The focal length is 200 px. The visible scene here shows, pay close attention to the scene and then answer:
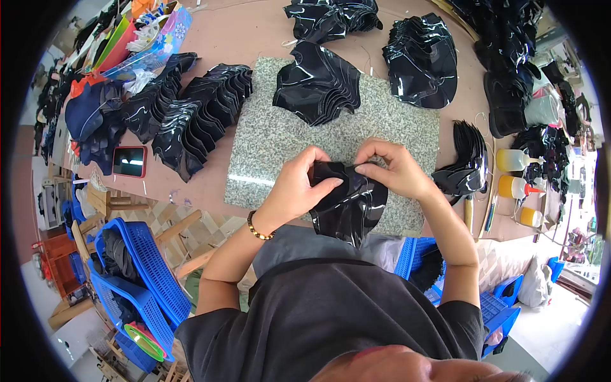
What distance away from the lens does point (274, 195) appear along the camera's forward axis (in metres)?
0.270

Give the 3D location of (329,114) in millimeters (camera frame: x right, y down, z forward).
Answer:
(29, -117, 280)

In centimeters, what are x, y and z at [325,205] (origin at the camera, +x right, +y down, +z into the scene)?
(2.6, 2.4, 34.1)

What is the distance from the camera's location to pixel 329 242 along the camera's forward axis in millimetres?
370

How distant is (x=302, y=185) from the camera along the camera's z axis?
0.264 metres

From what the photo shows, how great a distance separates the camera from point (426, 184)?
24.9cm

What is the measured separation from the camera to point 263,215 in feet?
0.891

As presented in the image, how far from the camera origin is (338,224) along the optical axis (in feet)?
1.072

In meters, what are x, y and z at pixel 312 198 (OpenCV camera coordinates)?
(0.003, 0.009, 0.273)

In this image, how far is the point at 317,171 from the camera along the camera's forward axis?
0.294m

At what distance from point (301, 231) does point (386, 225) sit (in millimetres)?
171

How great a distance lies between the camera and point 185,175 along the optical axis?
34.2 cm

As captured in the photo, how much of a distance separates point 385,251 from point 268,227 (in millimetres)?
271

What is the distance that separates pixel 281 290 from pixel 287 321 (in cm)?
4.4

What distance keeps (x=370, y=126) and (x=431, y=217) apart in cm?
19.4

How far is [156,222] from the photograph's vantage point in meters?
0.995

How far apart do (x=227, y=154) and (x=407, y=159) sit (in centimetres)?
31.7
